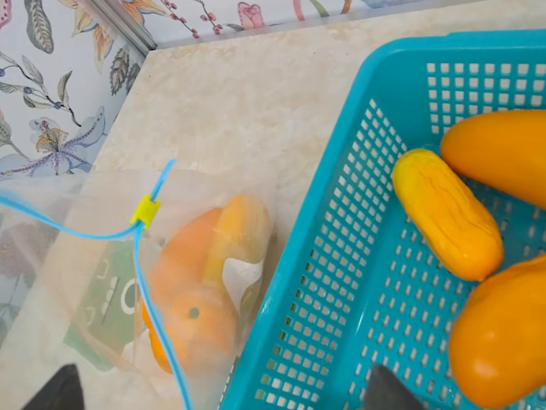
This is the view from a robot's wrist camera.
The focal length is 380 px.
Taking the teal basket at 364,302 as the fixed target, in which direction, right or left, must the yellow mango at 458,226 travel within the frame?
left
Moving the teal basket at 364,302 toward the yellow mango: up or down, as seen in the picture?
up
